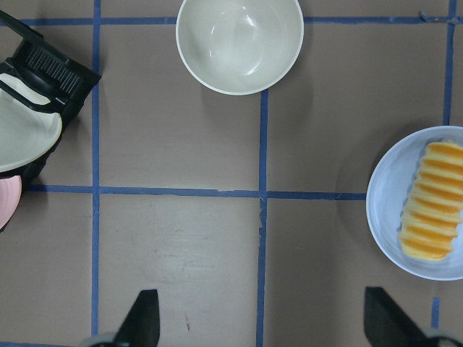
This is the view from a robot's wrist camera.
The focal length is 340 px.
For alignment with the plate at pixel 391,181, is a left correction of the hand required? no
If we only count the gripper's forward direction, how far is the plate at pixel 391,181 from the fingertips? ~0.301m
